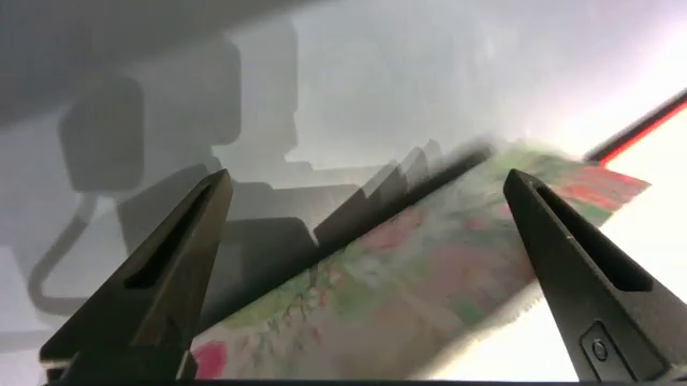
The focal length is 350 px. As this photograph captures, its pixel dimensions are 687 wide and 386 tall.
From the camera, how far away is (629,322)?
2.87 inches

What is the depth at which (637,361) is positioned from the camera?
2.81 inches

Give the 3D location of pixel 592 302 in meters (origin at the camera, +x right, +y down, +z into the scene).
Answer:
(0.061, 0.024, 0.084)

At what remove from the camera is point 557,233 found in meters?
0.097

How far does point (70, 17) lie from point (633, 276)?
7.98 inches

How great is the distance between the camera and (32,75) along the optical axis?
5.16 inches

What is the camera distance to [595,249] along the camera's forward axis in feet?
0.304

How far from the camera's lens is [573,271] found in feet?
0.299

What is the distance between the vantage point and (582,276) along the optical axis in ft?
0.288

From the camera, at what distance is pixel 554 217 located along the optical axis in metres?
0.100

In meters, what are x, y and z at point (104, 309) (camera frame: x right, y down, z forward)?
(-0.048, 0.022, 0.071)

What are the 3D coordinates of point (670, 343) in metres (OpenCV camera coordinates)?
(0.064, 0.028, 0.068)

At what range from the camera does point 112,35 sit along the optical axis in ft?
0.458
